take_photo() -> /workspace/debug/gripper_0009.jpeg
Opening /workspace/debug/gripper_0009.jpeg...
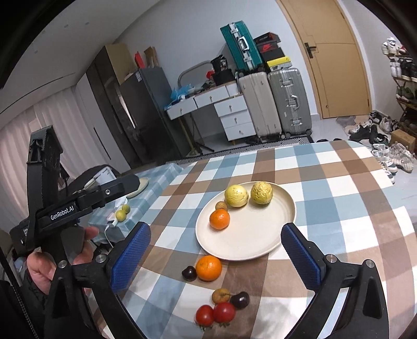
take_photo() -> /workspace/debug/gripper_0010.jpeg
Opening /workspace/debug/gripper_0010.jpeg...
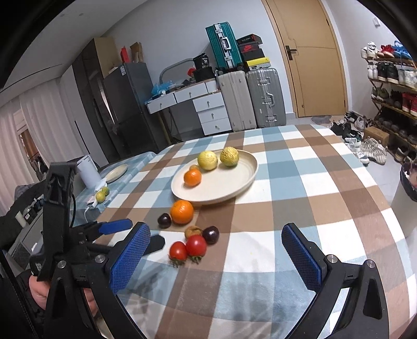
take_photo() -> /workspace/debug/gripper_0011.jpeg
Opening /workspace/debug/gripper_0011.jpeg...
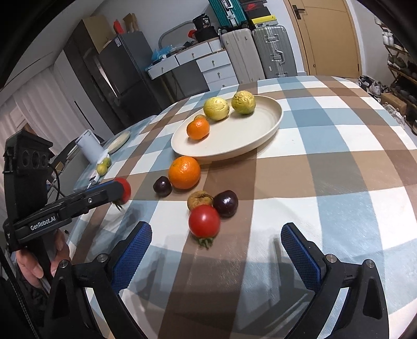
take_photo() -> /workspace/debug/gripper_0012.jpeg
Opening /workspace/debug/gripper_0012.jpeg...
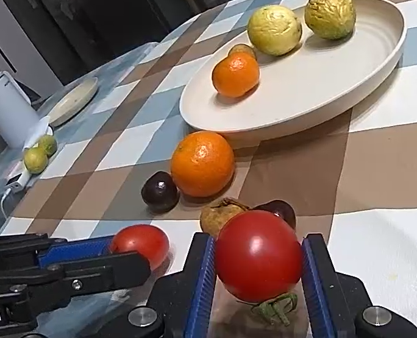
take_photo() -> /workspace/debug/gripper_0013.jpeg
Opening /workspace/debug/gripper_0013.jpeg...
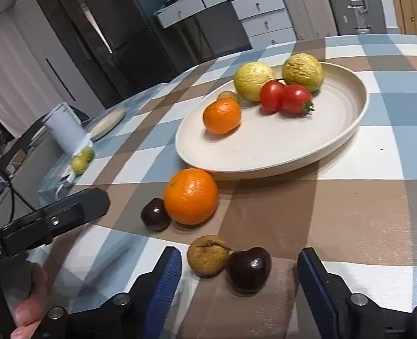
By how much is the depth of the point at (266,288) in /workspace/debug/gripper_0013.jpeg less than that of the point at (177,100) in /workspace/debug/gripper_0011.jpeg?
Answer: 193.9 centimeters
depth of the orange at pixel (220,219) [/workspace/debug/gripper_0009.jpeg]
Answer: 29.8 centimeters
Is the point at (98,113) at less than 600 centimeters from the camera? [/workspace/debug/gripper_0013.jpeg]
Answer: yes
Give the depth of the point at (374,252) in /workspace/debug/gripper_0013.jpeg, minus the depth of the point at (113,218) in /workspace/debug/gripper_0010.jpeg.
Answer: -25.4 centimeters
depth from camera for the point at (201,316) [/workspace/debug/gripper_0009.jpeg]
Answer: 15.5 centimeters
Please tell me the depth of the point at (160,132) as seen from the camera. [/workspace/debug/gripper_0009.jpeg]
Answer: 204.4 centimeters
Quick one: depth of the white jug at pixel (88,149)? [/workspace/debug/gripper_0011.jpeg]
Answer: 82.4 centimeters
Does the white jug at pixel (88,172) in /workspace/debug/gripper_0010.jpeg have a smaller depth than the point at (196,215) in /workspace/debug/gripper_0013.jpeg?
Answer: no
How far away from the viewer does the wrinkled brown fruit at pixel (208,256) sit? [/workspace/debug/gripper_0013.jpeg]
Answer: 13.2 centimeters
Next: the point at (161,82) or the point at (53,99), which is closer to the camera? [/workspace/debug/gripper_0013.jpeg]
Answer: the point at (161,82)
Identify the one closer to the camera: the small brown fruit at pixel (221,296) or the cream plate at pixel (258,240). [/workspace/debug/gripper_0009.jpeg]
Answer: the small brown fruit
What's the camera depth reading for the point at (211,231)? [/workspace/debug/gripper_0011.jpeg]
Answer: 13.5 centimeters
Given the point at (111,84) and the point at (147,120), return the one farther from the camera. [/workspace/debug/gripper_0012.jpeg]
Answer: the point at (111,84)
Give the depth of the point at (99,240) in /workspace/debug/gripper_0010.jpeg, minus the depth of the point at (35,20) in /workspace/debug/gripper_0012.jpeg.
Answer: -225.1 centimeters
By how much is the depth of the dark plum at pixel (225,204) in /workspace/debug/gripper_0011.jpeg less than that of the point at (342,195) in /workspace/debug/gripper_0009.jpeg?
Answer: 10.4 centimeters
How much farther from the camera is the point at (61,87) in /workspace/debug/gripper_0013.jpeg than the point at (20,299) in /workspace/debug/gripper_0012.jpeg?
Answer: 262.1 centimeters
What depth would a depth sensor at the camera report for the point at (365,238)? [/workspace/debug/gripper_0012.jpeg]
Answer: 16.2 centimeters
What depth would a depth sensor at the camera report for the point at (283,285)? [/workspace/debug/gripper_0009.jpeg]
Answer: 17.6 centimeters
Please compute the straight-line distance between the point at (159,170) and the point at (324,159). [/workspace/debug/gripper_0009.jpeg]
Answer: 99.0 centimeters
